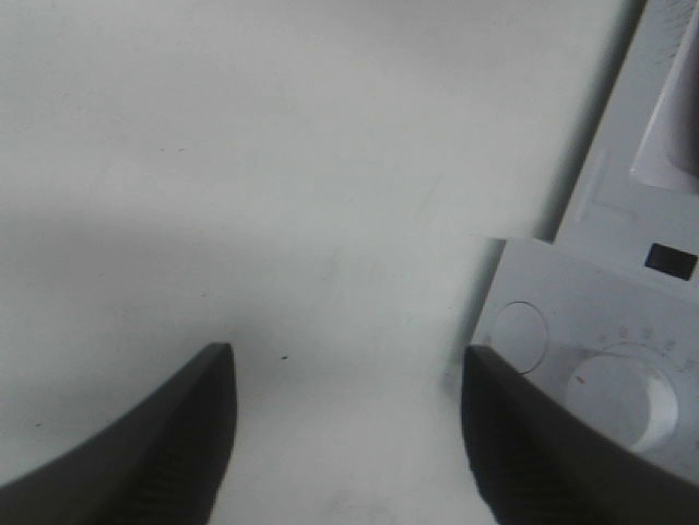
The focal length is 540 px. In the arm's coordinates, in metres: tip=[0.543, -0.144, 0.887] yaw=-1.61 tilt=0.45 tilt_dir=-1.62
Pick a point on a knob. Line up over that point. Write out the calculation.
Knob: pixel (623, 400)
Spot straight below the gripper: (215, 220)
Gap right in the image: about 0.132 m
Gap up in the image: about -0.062 m
Image right, in the arm's axes = (cos(yaw), sin(yaw)) = (cos(-1.61), sin(-1.61)) = (-0.039, -0.999)
Image up, in the arm's axes = (-sin(yaw), cos(yaw)) = (0.999, -0.039)
Move = gap right * image right + gap up * image up = 0.132 * (-0.039, -0.999) + (-0.062) * (0.999, -0.039) = (-0.067, -0.129) m
Goal = tip + move = (0.543, -0.144) + (-0.067, -0.129) = (0.476, -0.273) m
Distance to move = sqrt((-0.067)^2 + (-0.129)^2) = 0.145 m
Lined up before the move (within 0.02 m)? 0.145 >= 0.02, so no
